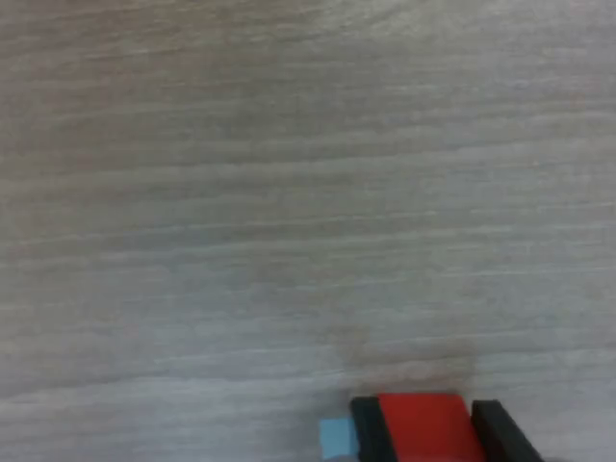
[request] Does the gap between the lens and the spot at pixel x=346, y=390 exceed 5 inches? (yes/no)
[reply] yes
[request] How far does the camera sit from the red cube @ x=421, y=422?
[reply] ~6.2 inches
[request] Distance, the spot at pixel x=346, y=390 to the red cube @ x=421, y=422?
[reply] ~0.9 inches
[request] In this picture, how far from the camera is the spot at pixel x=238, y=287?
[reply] ~6.2 inches
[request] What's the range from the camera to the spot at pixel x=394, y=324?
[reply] ~6.4 inches
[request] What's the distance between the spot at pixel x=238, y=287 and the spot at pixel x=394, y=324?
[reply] ~1.7 inches
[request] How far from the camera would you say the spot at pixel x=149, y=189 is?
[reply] ~5.8 inches
